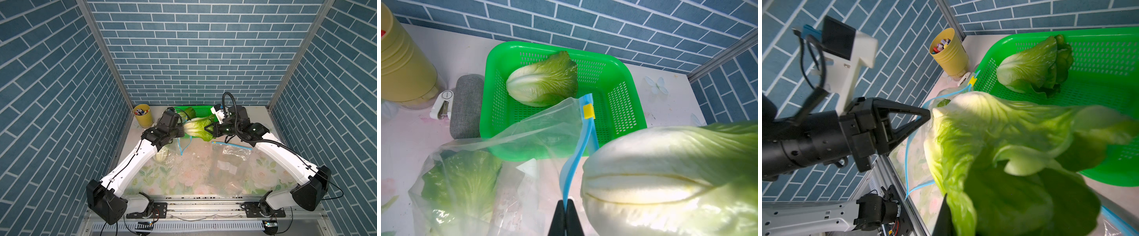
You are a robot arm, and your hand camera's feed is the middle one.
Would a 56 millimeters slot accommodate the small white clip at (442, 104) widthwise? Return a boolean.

true

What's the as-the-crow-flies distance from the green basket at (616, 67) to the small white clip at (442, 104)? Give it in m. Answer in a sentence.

The Euclidean distance from the green basket at (616, 67) to the small white clip at (442, 104) measures 0.444 meters.

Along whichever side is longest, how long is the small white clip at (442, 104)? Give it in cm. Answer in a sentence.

The physical length of the small white clip at (442, 104) comes to roughly 6.3 centimeters.

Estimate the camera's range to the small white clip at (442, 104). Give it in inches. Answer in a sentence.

The small white clip at (442, 104) lies at roughly 11.9 inches from the camera.

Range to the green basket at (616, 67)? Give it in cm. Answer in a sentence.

The green basket at (616, 67) lies at roughly 37.5 centimeters from the camera.

